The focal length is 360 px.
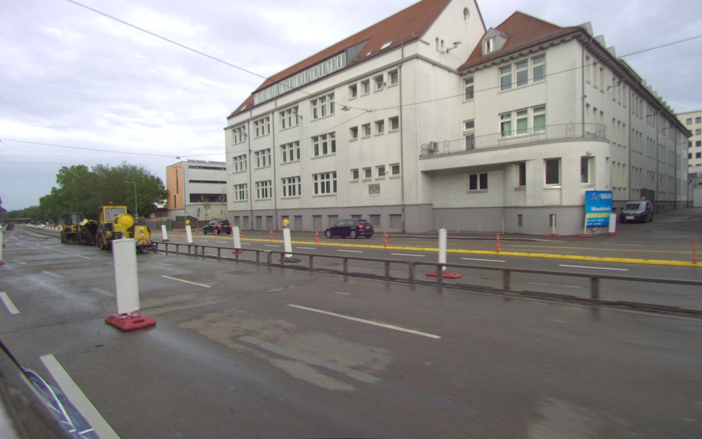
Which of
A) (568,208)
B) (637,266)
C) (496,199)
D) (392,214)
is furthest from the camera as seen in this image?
(392,214)

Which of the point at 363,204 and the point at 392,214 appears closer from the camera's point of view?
the point at 392,214

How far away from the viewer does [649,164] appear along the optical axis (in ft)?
139

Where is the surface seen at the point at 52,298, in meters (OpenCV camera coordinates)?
(-6.37, 1.70, 7.94)

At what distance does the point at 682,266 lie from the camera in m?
9.54

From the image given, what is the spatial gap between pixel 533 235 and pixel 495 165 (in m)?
5.13

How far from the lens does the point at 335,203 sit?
3543cm

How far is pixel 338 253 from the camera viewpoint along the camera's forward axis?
16.7 metres

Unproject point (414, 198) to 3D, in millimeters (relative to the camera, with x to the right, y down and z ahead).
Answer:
(5455, -1552, 28736)

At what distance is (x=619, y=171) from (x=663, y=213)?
70.3 feet

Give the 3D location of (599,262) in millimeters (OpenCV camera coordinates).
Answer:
(7474, 1269, 10754)

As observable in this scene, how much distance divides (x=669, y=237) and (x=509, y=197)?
879cm

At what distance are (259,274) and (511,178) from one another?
64.8 feet

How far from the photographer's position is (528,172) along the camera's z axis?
2824 cm

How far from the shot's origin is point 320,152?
3715cm

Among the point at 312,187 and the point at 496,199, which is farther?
the point at 312,187

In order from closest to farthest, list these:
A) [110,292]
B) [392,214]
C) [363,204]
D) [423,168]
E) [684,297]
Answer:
[684,297] < [110,292] < [423,168] < [392,214] < [363,204]

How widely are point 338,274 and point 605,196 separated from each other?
2014cm

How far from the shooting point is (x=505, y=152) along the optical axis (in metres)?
24.2

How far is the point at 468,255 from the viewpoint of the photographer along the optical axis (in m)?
13.5

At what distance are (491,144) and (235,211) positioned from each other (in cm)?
3386

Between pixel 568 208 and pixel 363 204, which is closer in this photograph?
pixel 568 208

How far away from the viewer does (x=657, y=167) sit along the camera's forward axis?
45.4 m
